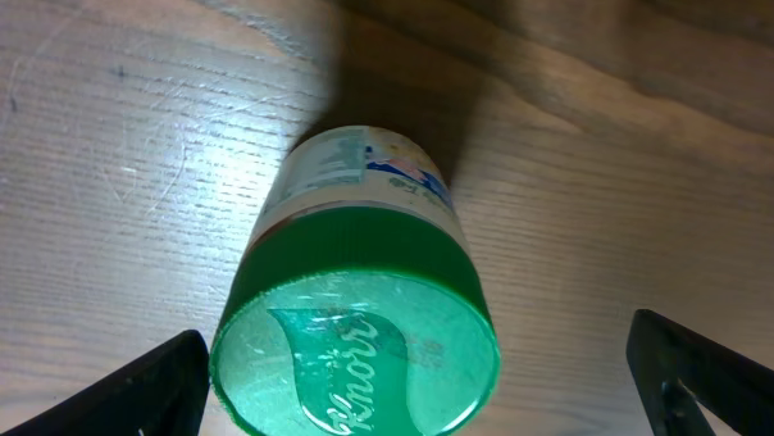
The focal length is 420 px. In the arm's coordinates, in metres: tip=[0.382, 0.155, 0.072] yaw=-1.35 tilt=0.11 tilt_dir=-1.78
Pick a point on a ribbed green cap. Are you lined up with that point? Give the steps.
Ribbed green cap: at (356, 346)
Going straight down, the gripper lands at: (405, 356)
Gap right in the picture: about -0.011 m
Gap up in the picture: about 0.008 m
Picture right, in the arm's axes = (cos(yaw), sin(yaw)) = (cos(-1.35), sin(-1.35)) = (0.219, -0.976)
Picture up, in the arm's axes = (-sin(yaw), cos(yaw)) = (0.976, 0.219)
Move = gap right * picture right + gap up * picture up = -0.011 * (0.219, -0.976) + 0.008 * (0.976, 0.219) = (0.005, 0.012) m
Goal = tip + move = (0.382, 0.155) + (0.005, 0.012) = (0.387, 0.167) m
Distance to move = sqrt(0.005^2 + 0.012^2) = 0.013 m
Lined up (within 0.02 m)? 0.013 < 0.02, so yes
